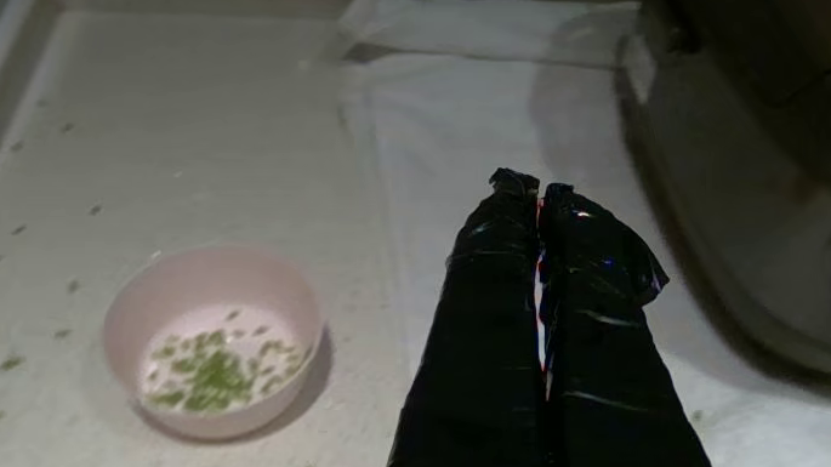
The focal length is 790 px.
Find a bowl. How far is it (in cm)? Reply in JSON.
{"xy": [214, 323], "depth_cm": 49.5}
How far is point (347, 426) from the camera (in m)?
0.455
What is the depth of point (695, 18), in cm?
48.2
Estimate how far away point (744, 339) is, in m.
0.513
